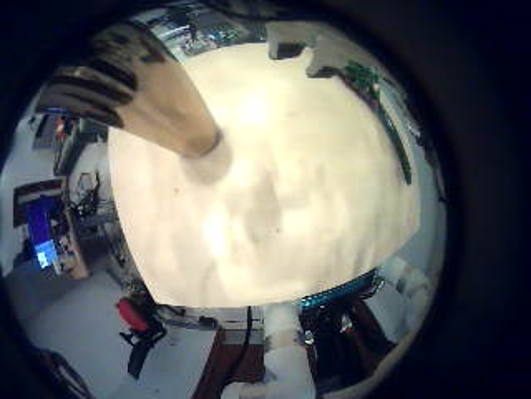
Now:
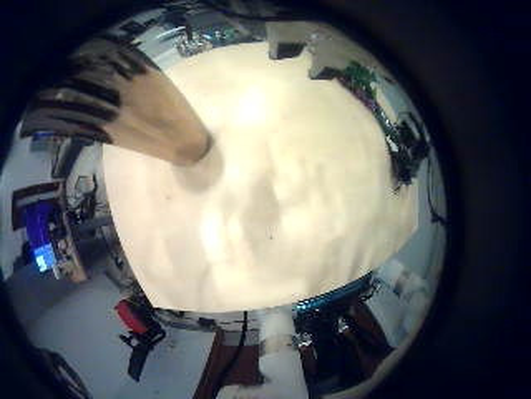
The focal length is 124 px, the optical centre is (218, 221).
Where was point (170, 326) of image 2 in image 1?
[170, 324]
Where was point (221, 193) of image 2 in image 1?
[228, 187]
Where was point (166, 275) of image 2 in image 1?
[170, 269]
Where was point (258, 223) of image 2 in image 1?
[264, 218]
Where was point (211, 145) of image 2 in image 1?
[220, 140]
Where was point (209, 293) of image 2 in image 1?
[213, 288]
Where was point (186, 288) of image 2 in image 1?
[190, 283]
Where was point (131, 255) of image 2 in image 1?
[135, 249]
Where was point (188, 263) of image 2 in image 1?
[192, 257]
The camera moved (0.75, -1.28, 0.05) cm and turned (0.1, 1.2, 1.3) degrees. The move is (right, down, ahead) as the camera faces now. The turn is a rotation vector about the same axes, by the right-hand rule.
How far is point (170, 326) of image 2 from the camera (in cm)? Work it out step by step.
Same point in image 1: (170, 324)
Lens distortion: too large to triangulate
Depth: about 150.1 cm
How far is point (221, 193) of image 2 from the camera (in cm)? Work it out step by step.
Same point in image 1: (228, 187)
Lens distortion: small
With the camera's turn undone = (228, 187) rotated by (-0.1, -1.2, -1.3) degrees = (225, 187)
Shift in y = 187 - 193 = -6 px, too small to triangulate
Depth: about 25.1 cm
